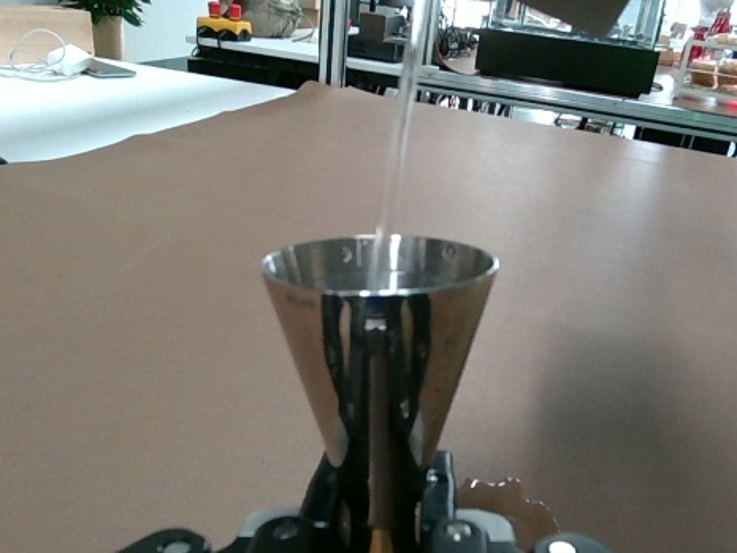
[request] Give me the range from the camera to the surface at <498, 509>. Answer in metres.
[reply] 0.260 m.
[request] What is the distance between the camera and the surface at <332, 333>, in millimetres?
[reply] 107 mm.
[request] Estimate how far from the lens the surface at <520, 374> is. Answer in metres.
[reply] 0.354 m.
